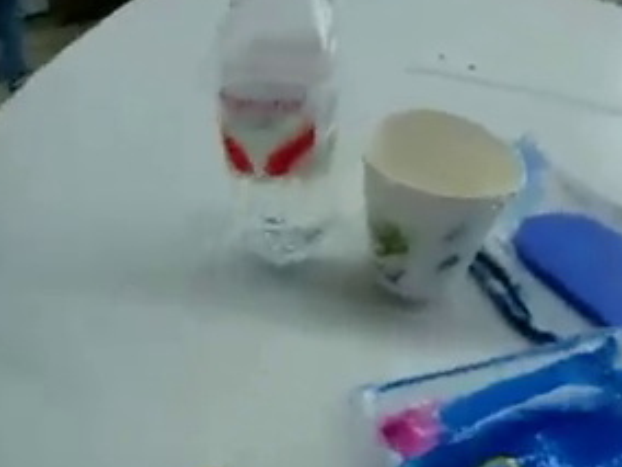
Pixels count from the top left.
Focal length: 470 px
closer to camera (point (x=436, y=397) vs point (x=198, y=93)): Point (x=436, y=397).
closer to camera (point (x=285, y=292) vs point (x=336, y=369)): Point (x=336, y=369).
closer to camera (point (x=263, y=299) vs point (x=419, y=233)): Point (x=419, y=233).
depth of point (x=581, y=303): 0.221 meters.
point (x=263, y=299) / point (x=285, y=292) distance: 0.012 meters.
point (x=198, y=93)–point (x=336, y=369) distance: 0.292 meters.
